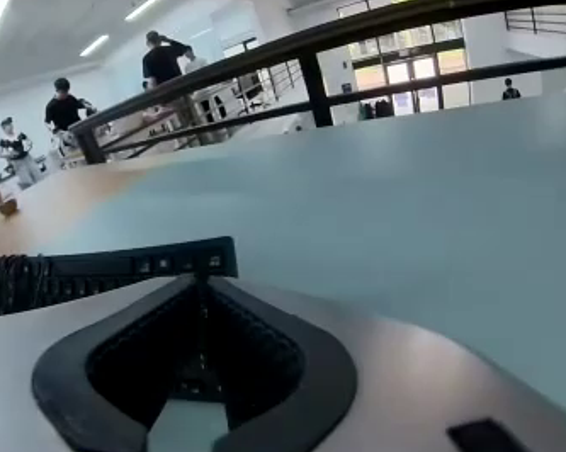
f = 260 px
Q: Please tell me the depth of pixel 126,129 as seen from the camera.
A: around 187.4cm
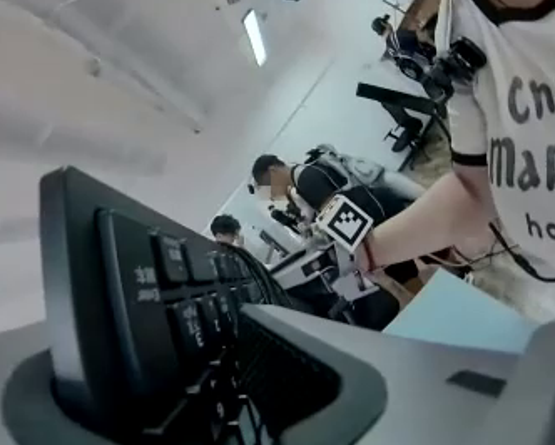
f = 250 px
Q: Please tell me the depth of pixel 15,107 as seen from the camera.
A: around 120.3cm
